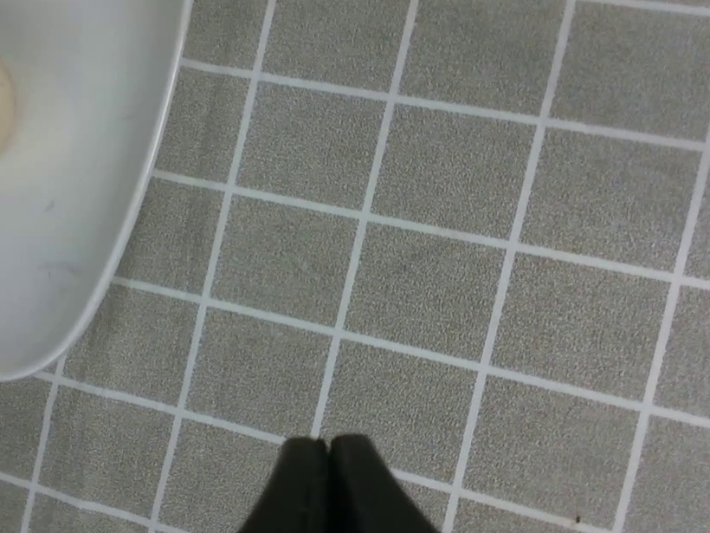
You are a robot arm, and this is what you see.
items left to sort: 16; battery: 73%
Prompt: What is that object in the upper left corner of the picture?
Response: It is a smooth white dish, only partly in view.

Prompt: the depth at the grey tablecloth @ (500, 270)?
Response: 25.9 cm.

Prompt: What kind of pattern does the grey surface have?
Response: A grid of pale lines

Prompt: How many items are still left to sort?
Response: 16 items

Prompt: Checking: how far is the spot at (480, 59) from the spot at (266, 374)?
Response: 12.8 cm.

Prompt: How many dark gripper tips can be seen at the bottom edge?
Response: Two

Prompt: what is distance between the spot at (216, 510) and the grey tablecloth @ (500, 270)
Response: 12.8 cm.

